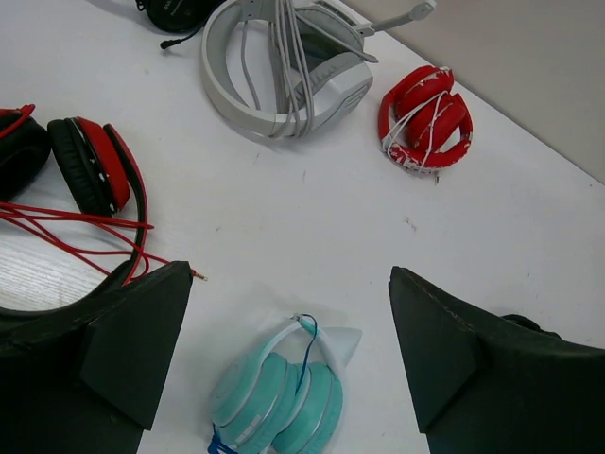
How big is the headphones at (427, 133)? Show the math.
Real size ≈ 13.7 cm
Endpoints: (404, 79), (442, 168)
Apparent size = √((442 - 404)² + (168 - 79)²) = 97 px
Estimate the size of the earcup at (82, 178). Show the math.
Real size ≈ 8.1 cm
Endpoints: (57, 120), (98, 215)
Apparent size = √((98 - 57)² + (215 - 120)²) = 103 px
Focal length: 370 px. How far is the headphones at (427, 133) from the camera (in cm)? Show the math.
Distance = focal length × real size / apparent size = 370 × 13.7 / 97 = 52.3 cm
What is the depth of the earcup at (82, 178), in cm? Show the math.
Distance = focal length × real size / apparent size = 370 × 8.1 / 103 = 29.1 cm
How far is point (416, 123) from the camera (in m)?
0.523
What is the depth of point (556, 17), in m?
0.522
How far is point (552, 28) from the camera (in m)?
0.538
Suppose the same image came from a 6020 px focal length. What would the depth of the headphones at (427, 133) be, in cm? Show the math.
Distance = focal length × real size / apparent size = 6020 × 13.7 / 97 = 850.2 cm
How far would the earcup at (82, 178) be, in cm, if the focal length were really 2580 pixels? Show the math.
Distance = focal length × real size / apparent size = 2580 × 8.1 / 103 = 202.9 cm
